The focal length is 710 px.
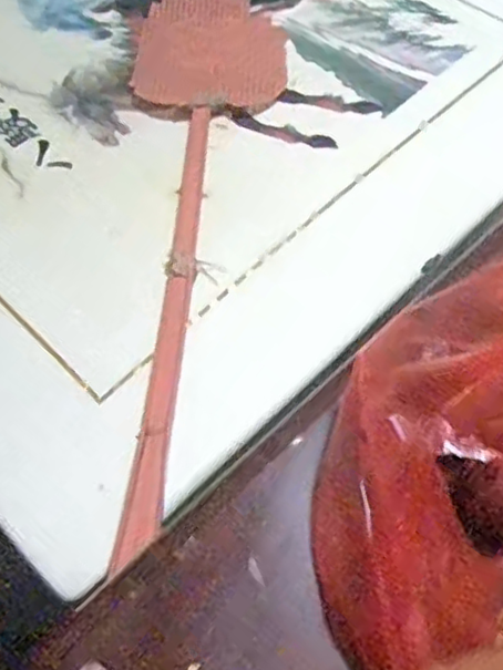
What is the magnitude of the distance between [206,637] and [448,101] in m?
0.427

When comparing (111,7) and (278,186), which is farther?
(111,7)

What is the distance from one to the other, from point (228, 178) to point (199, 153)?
3.3 centimetres

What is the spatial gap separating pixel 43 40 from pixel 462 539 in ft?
1.714

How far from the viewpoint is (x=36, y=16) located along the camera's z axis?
61.9 centimetres

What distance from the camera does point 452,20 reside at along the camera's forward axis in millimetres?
597

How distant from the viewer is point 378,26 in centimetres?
59.5

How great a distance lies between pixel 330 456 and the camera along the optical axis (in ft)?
1.035

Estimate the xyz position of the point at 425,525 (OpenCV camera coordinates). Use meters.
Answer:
(0.070, 0.077, 0.297)

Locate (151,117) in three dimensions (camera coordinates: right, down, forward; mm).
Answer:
(-78, -169, 547)

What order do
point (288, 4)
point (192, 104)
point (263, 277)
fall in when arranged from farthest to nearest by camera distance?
point (288, 4) > point (192, 104) > point (263, 277)

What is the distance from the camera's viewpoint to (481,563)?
0.294m

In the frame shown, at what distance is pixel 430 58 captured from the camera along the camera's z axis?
570mm

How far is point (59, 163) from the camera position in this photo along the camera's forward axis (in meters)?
0.523

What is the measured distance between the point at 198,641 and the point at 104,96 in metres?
0.419

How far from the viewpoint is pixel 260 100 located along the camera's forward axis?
1.813 ft

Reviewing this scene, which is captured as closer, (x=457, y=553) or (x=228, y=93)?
(x=457, y=553)

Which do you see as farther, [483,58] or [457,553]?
[483,58]

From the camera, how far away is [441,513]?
0.297 meters

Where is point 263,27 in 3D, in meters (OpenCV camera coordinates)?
(0.009, -0.260, 0.595)

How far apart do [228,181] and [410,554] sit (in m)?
0.303

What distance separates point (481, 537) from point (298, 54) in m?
0.426

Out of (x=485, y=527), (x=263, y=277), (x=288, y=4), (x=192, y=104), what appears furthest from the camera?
(x=288, y=4)
